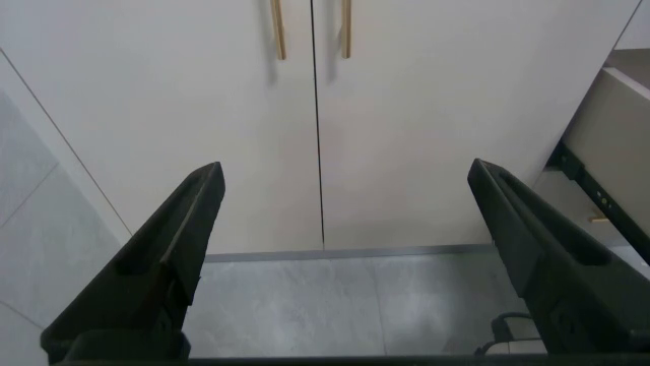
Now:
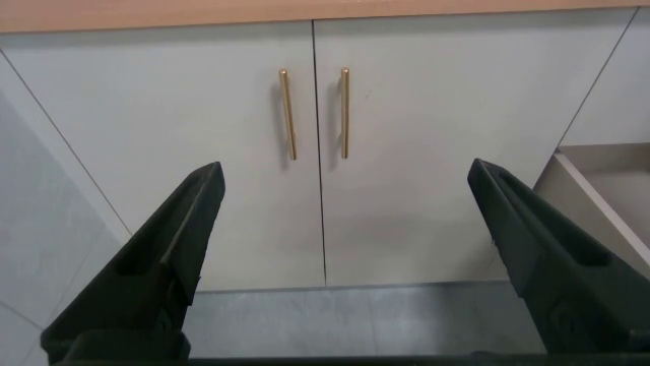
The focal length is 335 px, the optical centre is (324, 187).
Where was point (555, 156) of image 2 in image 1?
[603, 70]
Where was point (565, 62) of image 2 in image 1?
out of view
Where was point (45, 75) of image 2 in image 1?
out of view
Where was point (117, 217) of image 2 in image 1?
[71, 149]
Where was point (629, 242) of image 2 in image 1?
out of view
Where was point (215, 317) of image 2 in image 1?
[198, 288]
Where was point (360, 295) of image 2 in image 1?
[362, 263]
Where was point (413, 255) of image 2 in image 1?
[425, 208]
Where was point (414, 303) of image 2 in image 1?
[424, 272]
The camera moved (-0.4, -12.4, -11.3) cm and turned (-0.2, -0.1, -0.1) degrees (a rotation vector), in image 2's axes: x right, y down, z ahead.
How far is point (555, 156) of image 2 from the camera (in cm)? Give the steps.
Same point in image 1: (603, 70)
Lens distortion: small
Without the rotation = (603, 70) rotated by (0.2, 0.1, 0.1) degrees = (605, 69)
Parallax in y = 69 - 156 = -87 px
Pixels from centre = 69 - 187 = -118 px
Depth = (focal length * move down - pixels from centre * move ahead) / parallax = (335 * (-12.4) - (-118) * (-11.3)) / (-87) = (-4154 - 1333.4) / (-87) = -5487.4 / (-87) = 63.1 cm
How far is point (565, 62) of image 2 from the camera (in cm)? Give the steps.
Same point in image 1: out of view, so can't triangulate
Depth by eye ≈ 47.3 cm
